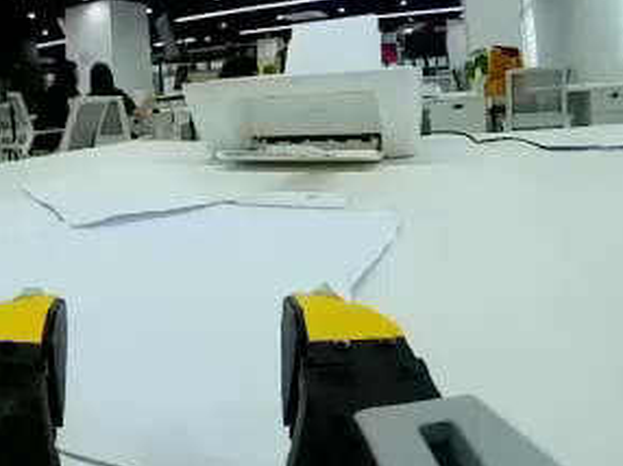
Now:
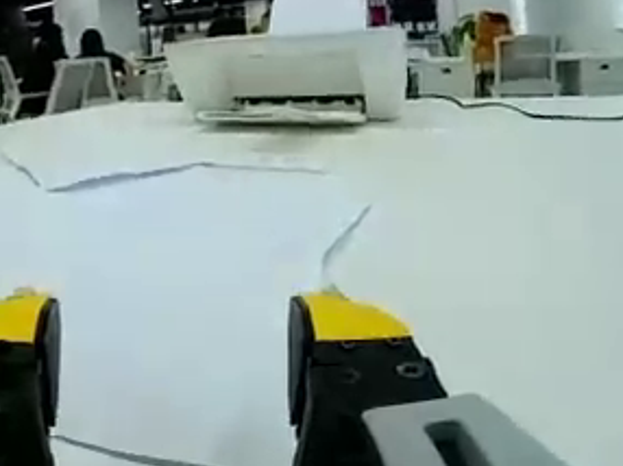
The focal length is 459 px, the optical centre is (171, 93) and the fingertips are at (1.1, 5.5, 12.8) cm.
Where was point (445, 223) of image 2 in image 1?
[464, 254]
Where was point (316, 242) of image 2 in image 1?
[343, 279]
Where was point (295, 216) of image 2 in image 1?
[314, 251]
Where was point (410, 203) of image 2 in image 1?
[429, 237]
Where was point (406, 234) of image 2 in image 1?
[426, 266]
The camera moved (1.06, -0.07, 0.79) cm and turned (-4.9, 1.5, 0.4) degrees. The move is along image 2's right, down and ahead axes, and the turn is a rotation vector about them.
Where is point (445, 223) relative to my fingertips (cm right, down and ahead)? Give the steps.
Same point in image 1: (464, 254)
Lens distortion: too large to triangulate
Estimated depth ~ 25.8 cm
Right of the camera ~ 18.3 cm
Down from the camera ~ 8.6 cm
From the fingertips = (right, down, depth) - fingertips = (18.3, 8.6, 25.8) - (1.1, 5.5, 12.8) = (17.2, 3.1, 13.0) cm
Between the fingers? no
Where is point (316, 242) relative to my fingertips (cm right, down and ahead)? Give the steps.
Same point in image 1: (343, 279)
Lens distortion: too large to triangulate
Estimated depth ~ 26.4 cm
Right of the camera ~ 9.0 cm
Down from the camera ~ 9.2 cm
From the fingertips = (right, down, depth) - fingertips = (9.0, 9.2, 26.4) - (1.1, 5.5, 12.8) = (7.9, 3.7, 13.6) cm
Between the fingers? no
